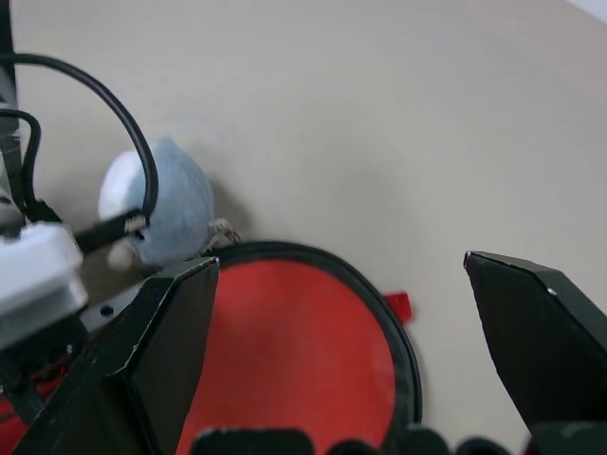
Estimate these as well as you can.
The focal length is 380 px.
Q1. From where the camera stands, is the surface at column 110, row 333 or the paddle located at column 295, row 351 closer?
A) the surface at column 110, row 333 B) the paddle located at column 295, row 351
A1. A

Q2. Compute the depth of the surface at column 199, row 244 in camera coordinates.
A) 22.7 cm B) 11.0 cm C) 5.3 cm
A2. A

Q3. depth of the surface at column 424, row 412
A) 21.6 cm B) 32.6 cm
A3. A

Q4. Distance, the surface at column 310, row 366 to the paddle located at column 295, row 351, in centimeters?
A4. 1.2 cm

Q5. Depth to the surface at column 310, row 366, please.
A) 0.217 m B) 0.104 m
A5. A

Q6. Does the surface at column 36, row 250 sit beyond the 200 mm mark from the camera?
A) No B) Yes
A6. A

